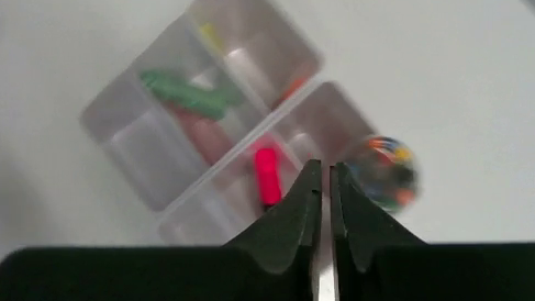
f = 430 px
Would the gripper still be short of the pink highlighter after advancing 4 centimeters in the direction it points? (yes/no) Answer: Yes.
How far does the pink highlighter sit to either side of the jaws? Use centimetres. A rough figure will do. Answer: left 4
